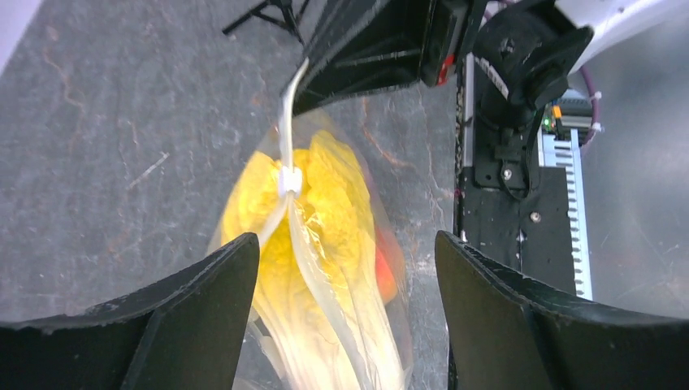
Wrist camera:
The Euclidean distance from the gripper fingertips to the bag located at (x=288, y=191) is 46 millimeters.
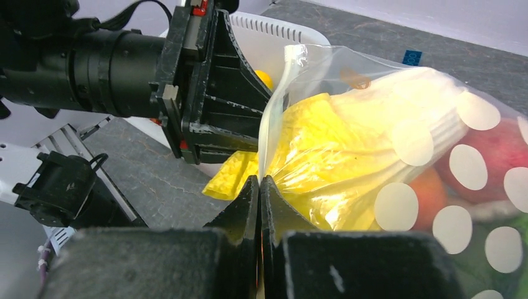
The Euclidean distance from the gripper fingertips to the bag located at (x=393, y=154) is 82 millimeters.
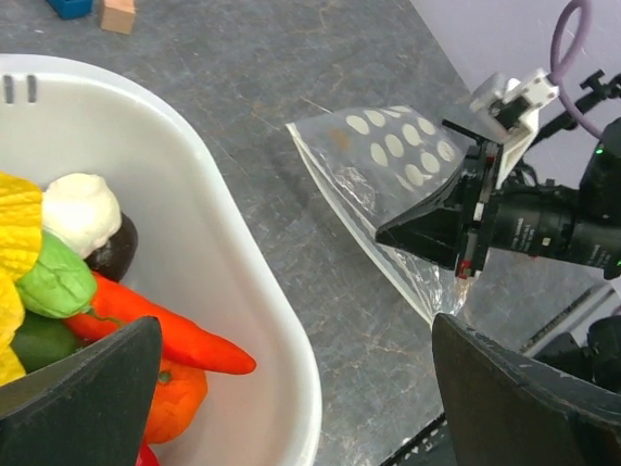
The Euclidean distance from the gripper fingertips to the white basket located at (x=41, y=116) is 228 millimeters.
